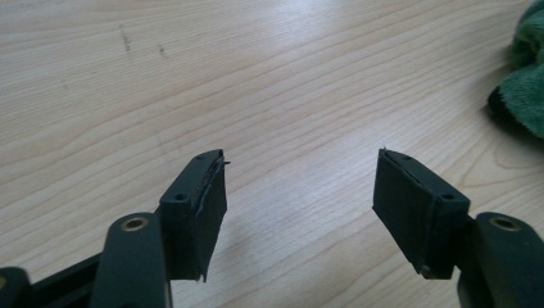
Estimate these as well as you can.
Using depth, how far is the spot at (108, 99) from the spot at (248, 72) (mm)?
My estimate is 89 mm.
Is the cloth more than 77 mm from where the picture was taken?
yes
